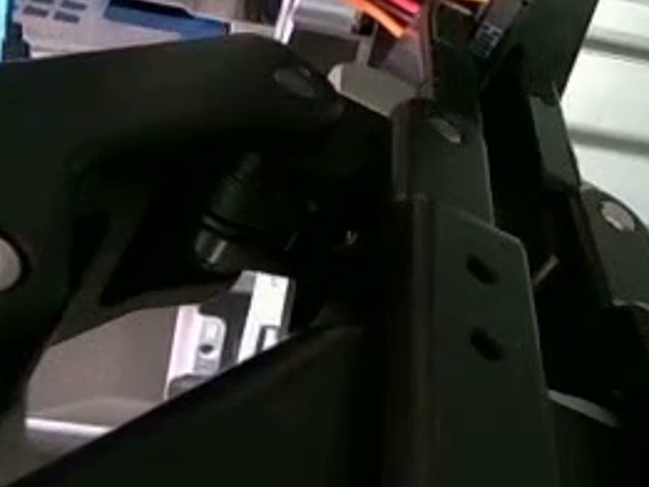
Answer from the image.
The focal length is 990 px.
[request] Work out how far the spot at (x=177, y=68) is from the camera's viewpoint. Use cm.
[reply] 10.6cm
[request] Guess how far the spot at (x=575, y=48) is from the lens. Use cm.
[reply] 16.6cm
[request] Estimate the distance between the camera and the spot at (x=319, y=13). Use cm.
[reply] 16.8cm
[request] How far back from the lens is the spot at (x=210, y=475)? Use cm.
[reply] 7.2cm
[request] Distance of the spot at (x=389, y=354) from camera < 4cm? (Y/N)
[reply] N
